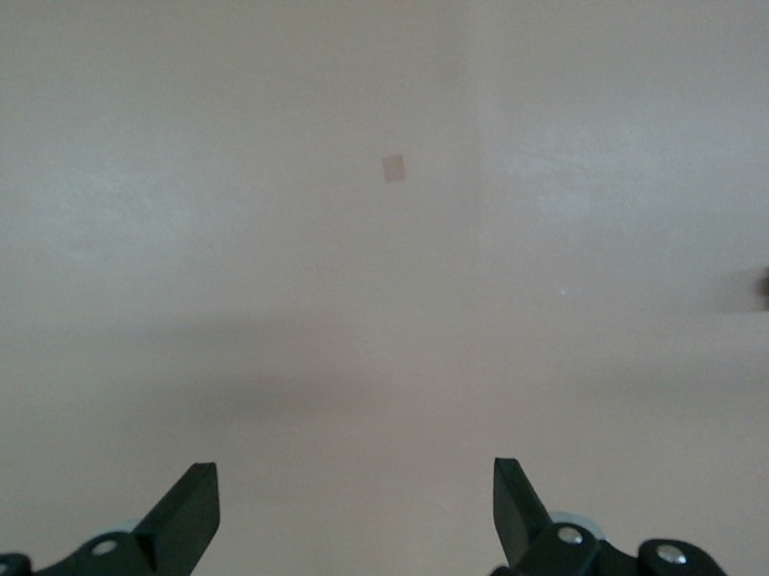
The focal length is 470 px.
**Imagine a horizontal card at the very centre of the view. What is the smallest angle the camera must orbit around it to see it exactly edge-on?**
Around 83 degrees

